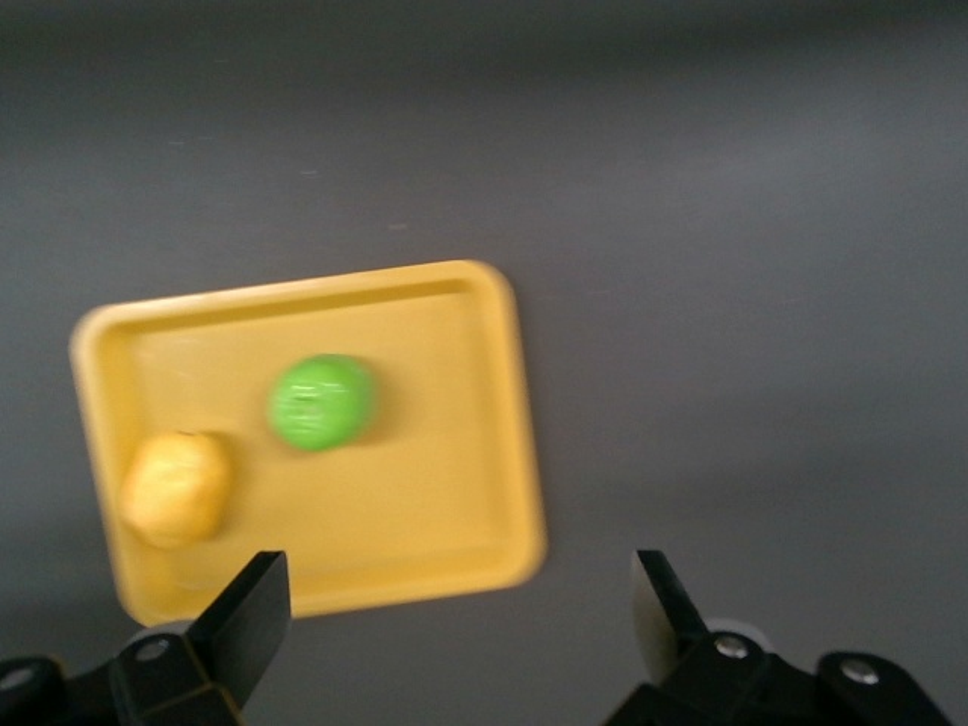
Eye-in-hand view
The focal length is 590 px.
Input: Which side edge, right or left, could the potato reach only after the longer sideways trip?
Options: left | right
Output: right
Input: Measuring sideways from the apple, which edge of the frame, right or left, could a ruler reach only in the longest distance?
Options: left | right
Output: right
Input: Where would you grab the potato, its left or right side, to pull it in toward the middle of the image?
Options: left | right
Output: right
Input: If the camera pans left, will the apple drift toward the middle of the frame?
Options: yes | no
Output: yes
